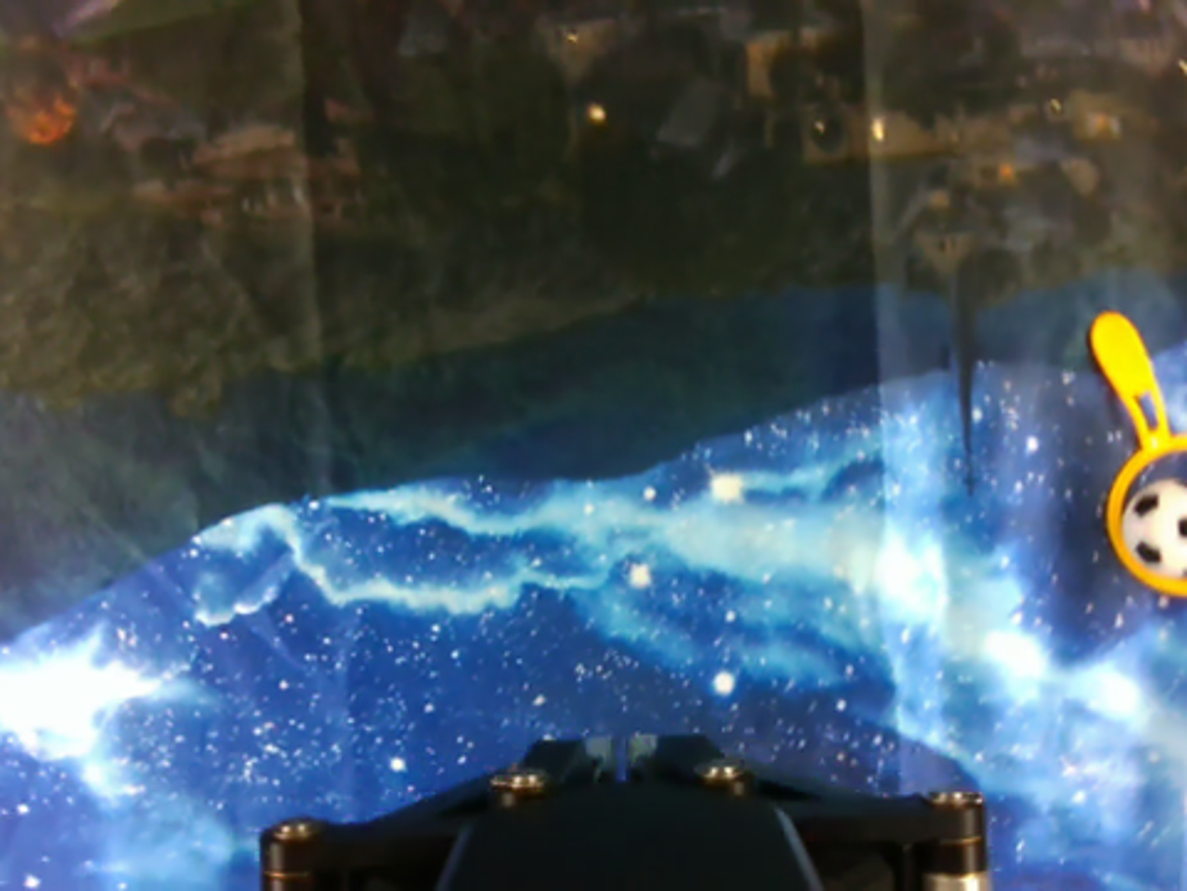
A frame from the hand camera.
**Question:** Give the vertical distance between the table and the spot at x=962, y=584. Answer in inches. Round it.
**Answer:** Its height is 0 in.

